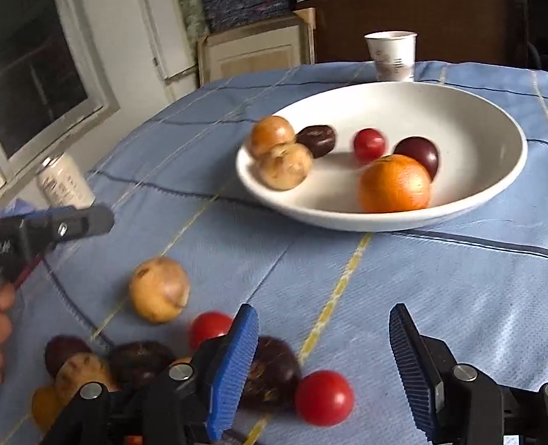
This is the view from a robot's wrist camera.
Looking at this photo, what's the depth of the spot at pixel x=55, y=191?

351 millimetres

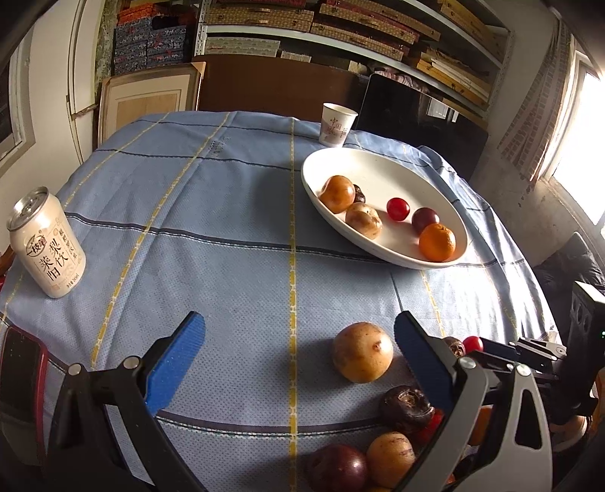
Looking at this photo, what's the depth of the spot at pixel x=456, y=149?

1169 millimetres

